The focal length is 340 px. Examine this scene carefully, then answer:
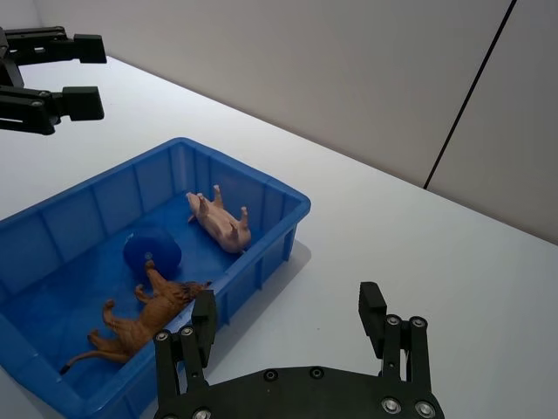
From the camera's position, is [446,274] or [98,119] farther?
[446,274]

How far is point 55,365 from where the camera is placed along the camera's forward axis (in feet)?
0.84

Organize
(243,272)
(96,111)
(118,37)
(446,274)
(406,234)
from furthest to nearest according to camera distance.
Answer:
(118,37) → (406,234) → (446,274) → (243,272) → (96,111)

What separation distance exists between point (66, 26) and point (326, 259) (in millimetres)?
827

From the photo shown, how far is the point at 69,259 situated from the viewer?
321mm

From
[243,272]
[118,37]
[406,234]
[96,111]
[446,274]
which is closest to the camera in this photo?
[96,111]

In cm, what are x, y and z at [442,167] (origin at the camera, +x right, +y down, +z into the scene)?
(22.6, -5.9, 46.7)

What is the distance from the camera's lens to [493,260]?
392 mm

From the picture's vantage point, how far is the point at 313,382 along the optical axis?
11.1cm

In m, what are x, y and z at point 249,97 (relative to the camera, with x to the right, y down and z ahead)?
(-0.048, -0.196, 0.598)

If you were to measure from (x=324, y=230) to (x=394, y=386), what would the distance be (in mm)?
298

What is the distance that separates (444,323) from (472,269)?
0.09 metres

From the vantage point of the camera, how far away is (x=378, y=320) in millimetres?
154

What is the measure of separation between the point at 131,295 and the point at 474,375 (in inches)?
11.95

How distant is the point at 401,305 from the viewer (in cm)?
33.2

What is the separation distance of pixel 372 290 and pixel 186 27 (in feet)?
1.96

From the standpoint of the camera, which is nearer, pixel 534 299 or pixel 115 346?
pixel 115 346

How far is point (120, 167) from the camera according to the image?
0.33m

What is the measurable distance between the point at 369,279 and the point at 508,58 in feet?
0.93

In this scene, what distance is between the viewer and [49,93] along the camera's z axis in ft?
0.64

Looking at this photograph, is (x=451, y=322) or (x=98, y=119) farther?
(x=451, y=322)

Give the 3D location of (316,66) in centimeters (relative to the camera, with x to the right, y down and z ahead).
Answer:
(5.8, -21.0, 50.2)

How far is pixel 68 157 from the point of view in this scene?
0.46m
